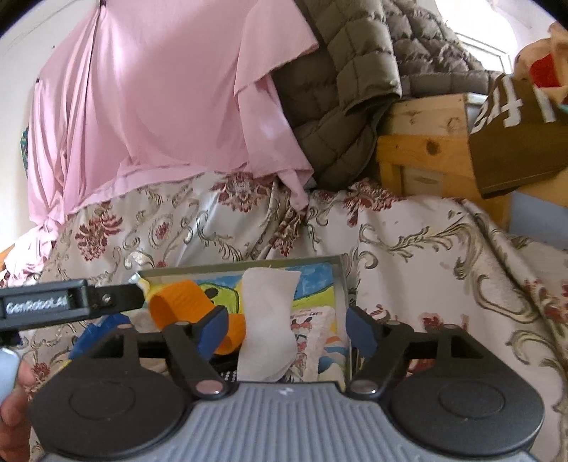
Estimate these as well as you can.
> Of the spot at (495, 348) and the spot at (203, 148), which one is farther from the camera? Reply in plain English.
I think the spot at (203, 148).
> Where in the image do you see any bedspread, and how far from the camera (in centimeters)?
(426, 256), 25.5 centimeters
